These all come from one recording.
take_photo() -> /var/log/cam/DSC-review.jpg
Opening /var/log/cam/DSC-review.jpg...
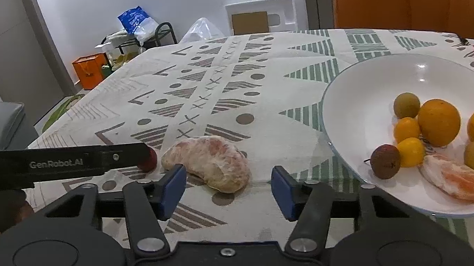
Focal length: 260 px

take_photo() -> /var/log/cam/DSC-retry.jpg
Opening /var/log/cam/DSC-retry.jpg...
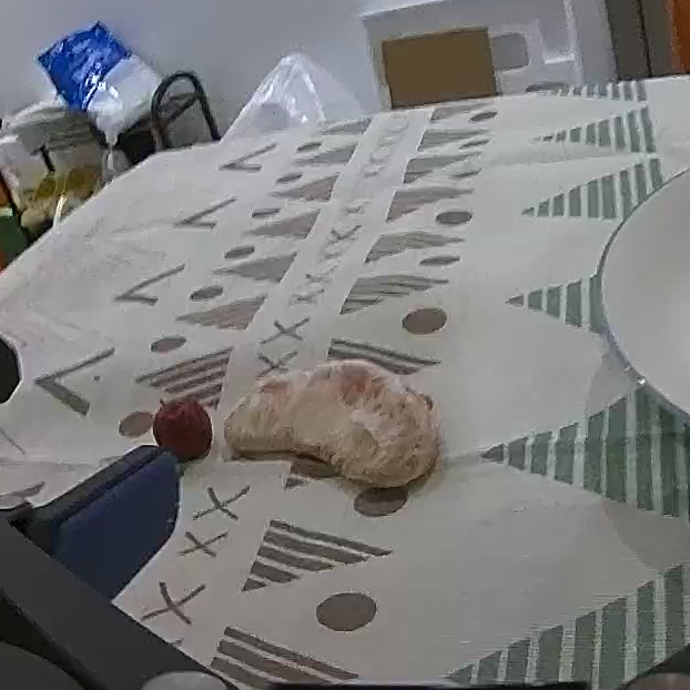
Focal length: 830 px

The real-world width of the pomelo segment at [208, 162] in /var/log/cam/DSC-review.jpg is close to forty-three millimetres.
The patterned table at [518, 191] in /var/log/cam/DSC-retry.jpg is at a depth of four hundred thirty-six millimetres.
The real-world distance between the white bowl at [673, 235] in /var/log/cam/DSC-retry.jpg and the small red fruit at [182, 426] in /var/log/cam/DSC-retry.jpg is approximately two hundred nine millimetres.
